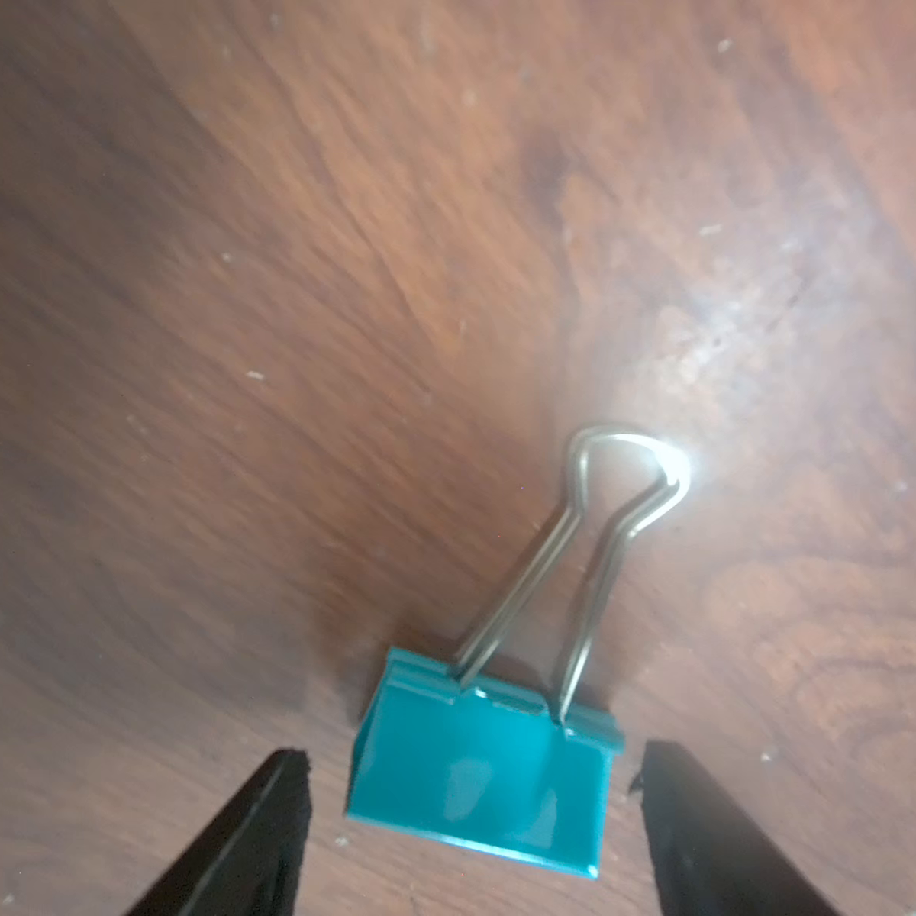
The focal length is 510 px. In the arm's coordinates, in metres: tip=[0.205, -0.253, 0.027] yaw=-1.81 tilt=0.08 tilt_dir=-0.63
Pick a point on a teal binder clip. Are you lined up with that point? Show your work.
Teal binder clip: pixel (482, 784)
Spot straight below the gripper: (481, 718)
Gap right in the picture ≈ 0.000 m
Gap up in the picture ≈ -0.010 m
Picture right, in the arm's axes = (cos(yaw), sin(yaw)) = (cos(-1.81), sin(-1.81)) = (-0.237, -0.972)
Picture up, in the arm's axes = (-sin(yaw), cos(yaw)) = (0.972, -0.237)
Move = gap right · picture right + gap up · picture up = 0.000 · (-0.237, -0.972) + (-0.010) · (0.972, -0.237) = (-0.010, 0.002) m
New position = tip + move = (0.205, -0.253) + (-0.010, 0.002) = (0.195, -0.251) m
Distance to move = √((-0.010)² + 0.002²) = 0.010 m
Lined up (within 0.02 m)? 0.010 < 0.02, so yes
